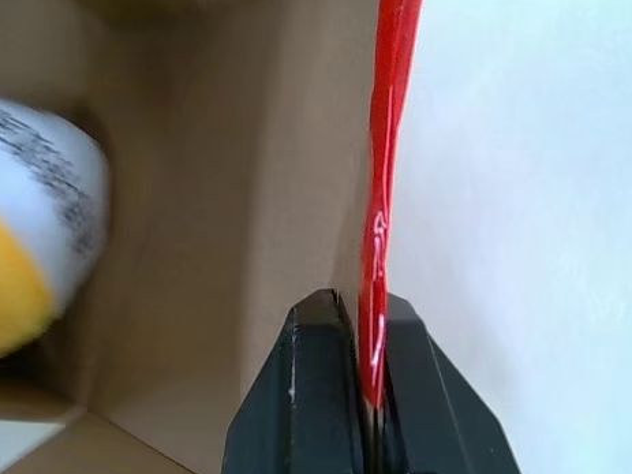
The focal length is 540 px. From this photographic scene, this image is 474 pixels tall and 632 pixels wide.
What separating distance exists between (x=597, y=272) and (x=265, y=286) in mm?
88

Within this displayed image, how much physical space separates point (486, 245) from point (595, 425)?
0.177 ft

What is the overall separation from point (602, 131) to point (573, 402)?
75 mm

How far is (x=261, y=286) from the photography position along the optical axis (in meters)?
0.143

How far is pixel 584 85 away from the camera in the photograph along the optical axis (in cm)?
15.4

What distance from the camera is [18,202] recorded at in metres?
0.142

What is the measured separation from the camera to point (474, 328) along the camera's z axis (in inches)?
5.76

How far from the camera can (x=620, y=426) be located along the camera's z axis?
129 millimetres

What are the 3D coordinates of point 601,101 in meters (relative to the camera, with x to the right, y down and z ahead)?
(0.081, -0.038, 0.152)

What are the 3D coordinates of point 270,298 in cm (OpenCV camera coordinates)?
(-1.2, 1.6, 14.0)

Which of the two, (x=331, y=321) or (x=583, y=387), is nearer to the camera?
(x=331, y=321)

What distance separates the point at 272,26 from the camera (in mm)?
162

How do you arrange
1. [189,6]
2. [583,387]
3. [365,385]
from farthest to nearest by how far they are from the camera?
[189,6]
[583,387]
[365,385]

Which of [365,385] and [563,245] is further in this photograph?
[563,245]

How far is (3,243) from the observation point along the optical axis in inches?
5.44

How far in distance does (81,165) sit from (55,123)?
0.58 inches

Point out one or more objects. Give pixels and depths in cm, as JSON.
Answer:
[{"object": "red tape", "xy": [385, 179], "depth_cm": 6.7}]

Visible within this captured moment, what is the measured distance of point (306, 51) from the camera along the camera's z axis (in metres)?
0.153
